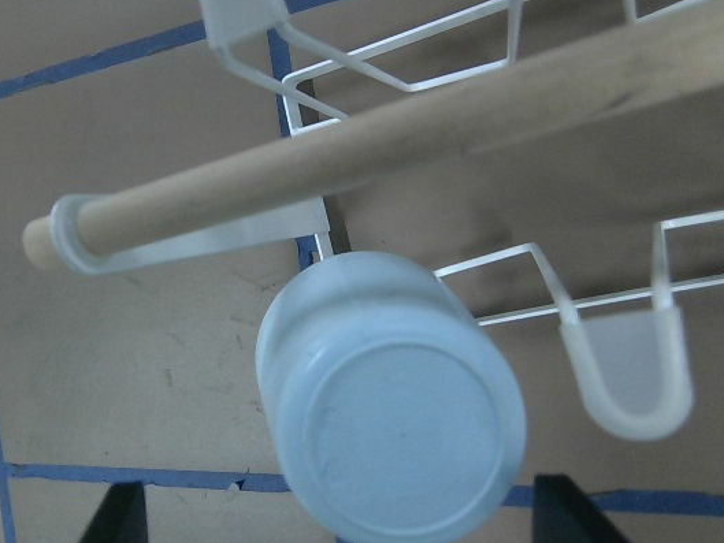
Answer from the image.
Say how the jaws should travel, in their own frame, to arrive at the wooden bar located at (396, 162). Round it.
1 centimetre right, 8 centimetres up, 3 centimetres back.
